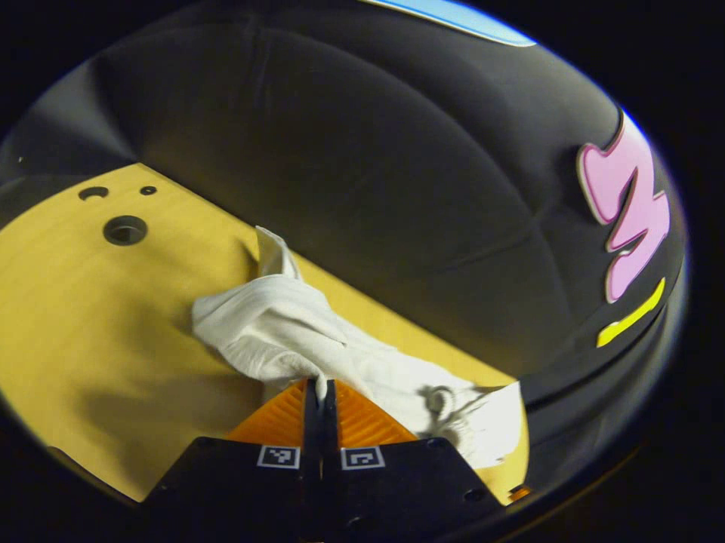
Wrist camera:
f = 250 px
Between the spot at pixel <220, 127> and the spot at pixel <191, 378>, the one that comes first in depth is the spot at pixel <191, 378>.
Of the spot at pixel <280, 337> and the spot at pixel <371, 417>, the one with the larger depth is the spot at pixel <280, 337>.
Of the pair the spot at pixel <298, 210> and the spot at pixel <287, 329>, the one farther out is the spot at pixel <298, 210>.
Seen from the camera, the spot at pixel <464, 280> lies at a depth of 0.276 m.
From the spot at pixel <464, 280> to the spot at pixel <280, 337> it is 0.224 m.
